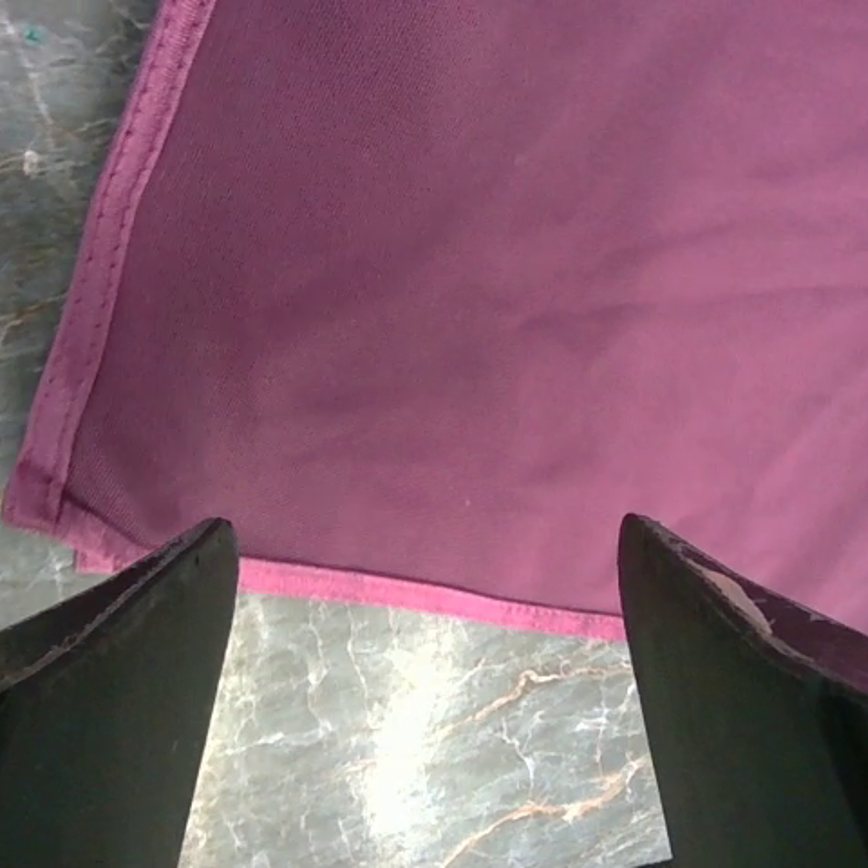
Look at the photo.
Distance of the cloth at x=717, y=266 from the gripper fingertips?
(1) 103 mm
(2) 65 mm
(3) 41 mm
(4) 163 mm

1

